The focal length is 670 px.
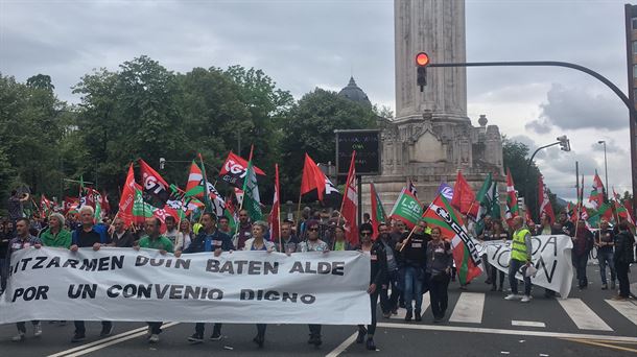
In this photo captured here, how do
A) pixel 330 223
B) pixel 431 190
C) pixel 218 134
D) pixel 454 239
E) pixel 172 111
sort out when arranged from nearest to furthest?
pixel 454 239
pixel 330 223
pixel 431 190
pixel 172 111
pixel 218 134

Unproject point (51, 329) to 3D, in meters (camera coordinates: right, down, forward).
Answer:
(-4.15, 2.35, 10.46)

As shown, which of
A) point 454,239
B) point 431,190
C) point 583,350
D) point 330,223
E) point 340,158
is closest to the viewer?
point 583,350

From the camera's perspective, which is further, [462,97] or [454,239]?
[462,97]

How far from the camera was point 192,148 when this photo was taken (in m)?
54.5

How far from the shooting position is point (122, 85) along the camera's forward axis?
176 ft

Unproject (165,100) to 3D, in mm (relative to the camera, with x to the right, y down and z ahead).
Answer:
(-12171, -6189, 53469)

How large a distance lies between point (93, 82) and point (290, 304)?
5246 cm

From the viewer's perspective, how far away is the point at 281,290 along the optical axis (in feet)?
30.5

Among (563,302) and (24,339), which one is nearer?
(24,339)

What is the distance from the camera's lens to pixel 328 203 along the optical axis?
15.4 metres

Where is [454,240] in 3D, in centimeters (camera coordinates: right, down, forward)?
(270, 123, 1334)

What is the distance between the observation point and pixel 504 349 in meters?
9.05

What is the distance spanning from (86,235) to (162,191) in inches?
240

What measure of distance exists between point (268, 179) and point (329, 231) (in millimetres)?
49624

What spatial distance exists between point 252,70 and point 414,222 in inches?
2579

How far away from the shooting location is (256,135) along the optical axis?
6700 cm

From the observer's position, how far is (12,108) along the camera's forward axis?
5097 centimetres

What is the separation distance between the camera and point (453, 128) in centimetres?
4009

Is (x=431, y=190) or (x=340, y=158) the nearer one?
(x=340, y=158)

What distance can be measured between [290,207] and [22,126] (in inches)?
853

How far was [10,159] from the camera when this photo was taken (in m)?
51.4

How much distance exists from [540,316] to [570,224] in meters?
6.66
